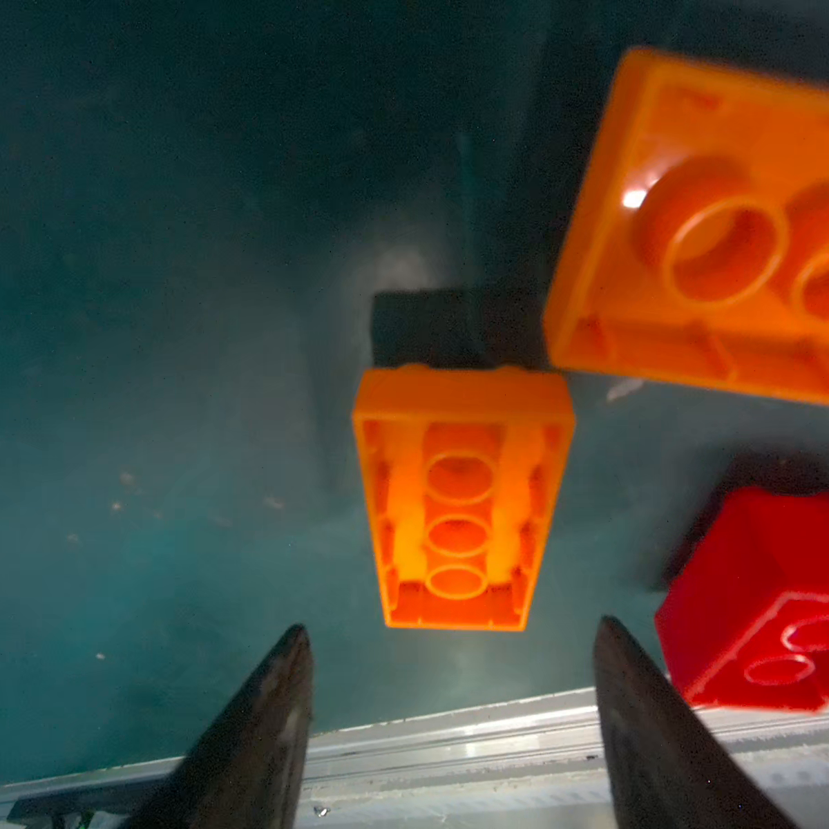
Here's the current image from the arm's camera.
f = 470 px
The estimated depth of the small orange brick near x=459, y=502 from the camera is 8 centimeters.
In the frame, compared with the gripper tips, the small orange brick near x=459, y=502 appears higher.
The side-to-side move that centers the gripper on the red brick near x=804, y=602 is 7 centimeters to the right.
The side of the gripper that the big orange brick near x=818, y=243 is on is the right.
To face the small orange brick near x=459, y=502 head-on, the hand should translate 0 centimeters to the right and 4 centimeters up.
